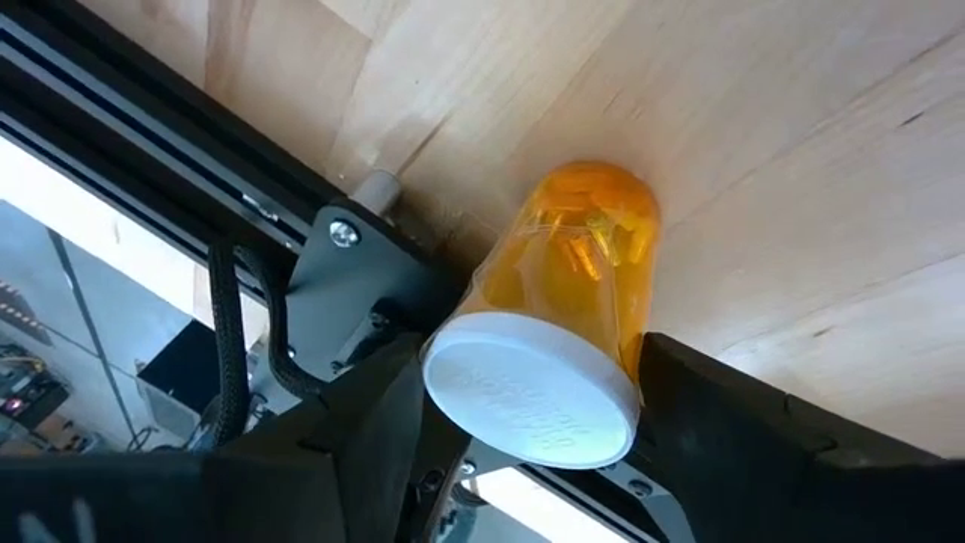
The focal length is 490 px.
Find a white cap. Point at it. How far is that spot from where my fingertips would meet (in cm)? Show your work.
Where the fingertips would meet: pixel (532, 361), depth ≈ 11.0 cm
White cap: pixel (534, 391), depth ≈ 9.3 cm
Ahead = object depth − fingertip depth = 9.3 − 11.0 = -1.7 cm
Right of the fingertips ≈ -0.1 cm
Down from the fingertips ≈ 0.3 cm
Total distance = √(ahead² + right² + down²) = √((-1.7)² + (-0.1)² + 0.3²) = 1.7 cm
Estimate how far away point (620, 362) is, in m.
0.090
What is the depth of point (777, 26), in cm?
9.4
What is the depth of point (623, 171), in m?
0.128
